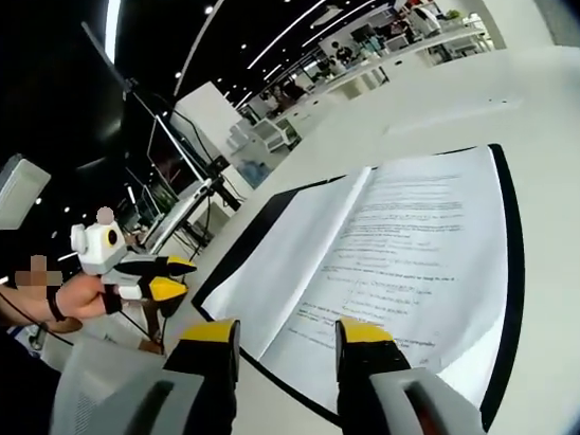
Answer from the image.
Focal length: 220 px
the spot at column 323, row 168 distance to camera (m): 0.48
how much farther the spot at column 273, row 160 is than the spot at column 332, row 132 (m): 3.05
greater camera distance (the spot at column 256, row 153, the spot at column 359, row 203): spot at column 256, row 153
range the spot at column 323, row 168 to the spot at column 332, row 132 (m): 0.26
